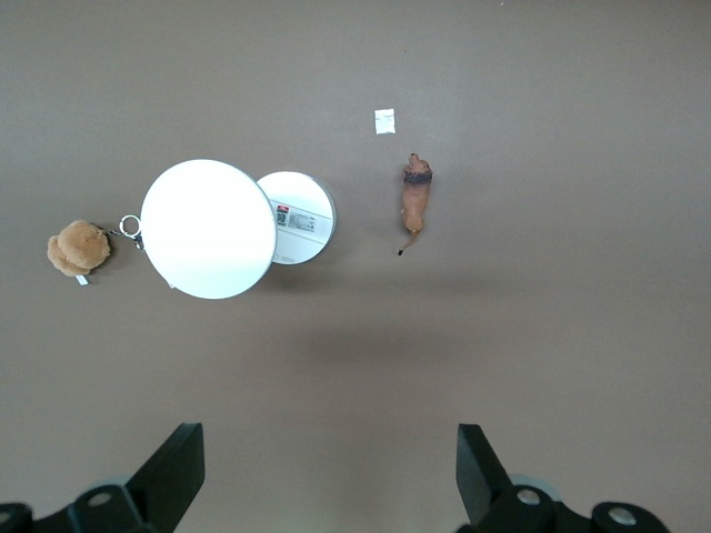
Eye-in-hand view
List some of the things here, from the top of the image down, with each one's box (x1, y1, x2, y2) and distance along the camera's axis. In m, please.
1. small white paper: [374, 109, 395, 134], 0.543 m
2. brown toy animal: [399, 153, 432, 255], 0.491 m
3. round white compact mirror: [257, 171, 337, 264], 0.541 m
4. brown toy animal: [48, 221, 110, 276], 0.561 m

